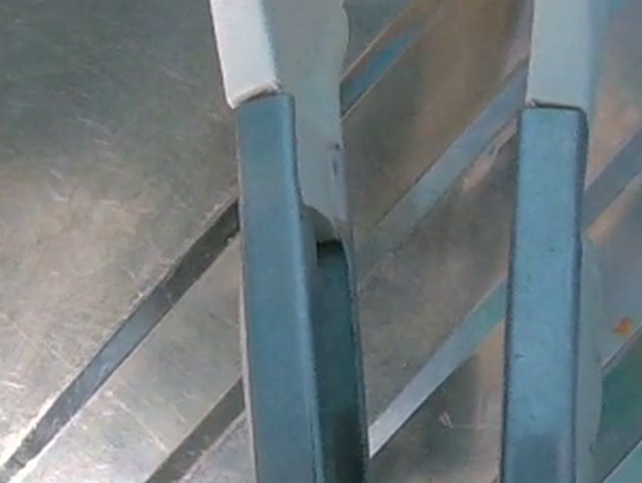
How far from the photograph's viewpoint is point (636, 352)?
145 millimetres

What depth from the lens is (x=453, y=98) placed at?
14.2 cm

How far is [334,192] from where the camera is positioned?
93 mm

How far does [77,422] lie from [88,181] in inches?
1.63

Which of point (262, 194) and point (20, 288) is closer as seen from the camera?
point (262, 194)

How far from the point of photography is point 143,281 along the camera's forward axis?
14.5 centimetres

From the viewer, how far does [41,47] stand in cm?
14.2

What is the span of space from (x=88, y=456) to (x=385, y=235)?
0.065 m

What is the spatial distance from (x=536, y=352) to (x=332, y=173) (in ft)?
0.099

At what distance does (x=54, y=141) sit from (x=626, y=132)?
0.097 m

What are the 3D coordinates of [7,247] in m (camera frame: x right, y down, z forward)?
(-0.052, 0.001, 0.145)

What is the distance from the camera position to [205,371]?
0.481 ft

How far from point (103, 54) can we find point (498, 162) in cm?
6.8

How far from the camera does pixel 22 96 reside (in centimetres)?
14.3

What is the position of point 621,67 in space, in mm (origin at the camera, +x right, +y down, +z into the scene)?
(52, -30, 141)

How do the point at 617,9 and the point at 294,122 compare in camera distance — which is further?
the point at 617,9

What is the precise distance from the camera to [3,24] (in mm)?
142

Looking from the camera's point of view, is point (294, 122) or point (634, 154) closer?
point (294, 122)

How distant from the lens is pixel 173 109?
0.143 meters

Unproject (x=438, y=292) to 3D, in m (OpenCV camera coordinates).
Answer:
(0.021, 0.009, 0.145)

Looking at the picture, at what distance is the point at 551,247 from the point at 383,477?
80 millimetres
